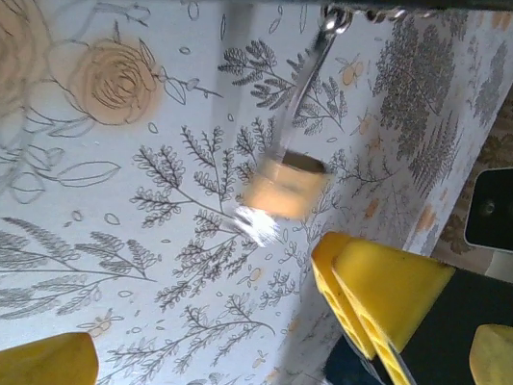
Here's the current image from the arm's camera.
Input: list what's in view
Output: patterned surface, blurry tan and white object, shiny metal piece, yellow gripper fingers, black object at right edge
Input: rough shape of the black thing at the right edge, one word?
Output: rectangular
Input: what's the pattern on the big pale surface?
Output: flowers and leafy sprigs
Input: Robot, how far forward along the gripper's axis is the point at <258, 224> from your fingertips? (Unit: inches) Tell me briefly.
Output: Roughly 4.5 inches.
